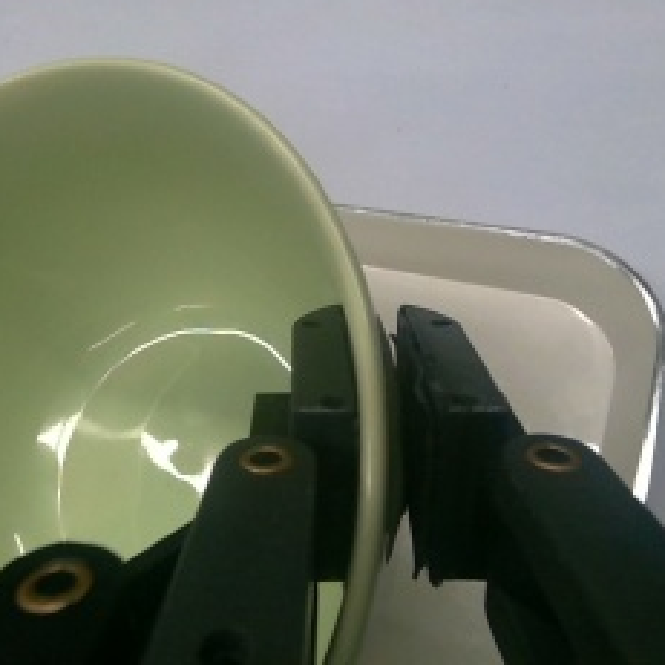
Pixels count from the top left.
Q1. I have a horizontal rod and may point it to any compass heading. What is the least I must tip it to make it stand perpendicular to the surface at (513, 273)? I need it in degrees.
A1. 24

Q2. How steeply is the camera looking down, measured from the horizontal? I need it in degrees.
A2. 56

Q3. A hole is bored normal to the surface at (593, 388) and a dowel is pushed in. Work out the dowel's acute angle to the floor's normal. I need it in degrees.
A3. 3

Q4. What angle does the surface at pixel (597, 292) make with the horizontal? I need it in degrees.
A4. 69

